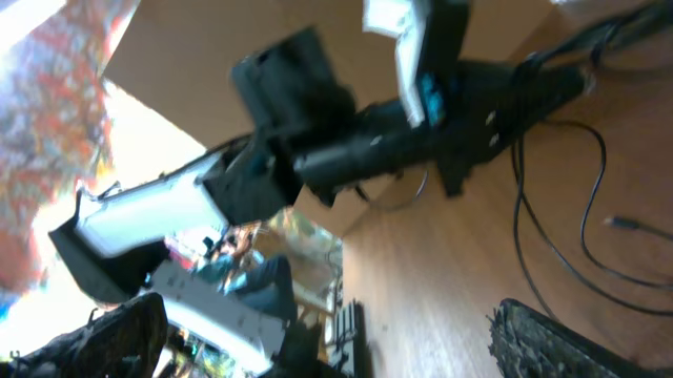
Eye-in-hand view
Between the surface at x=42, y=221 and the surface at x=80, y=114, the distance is 1.01 metres.
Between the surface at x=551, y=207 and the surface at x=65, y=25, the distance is 2.96 metres.
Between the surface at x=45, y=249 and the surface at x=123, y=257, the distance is 3.37 metres.
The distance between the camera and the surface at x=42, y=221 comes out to 2.78 metres.
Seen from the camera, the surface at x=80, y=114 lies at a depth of 2.48 metres.
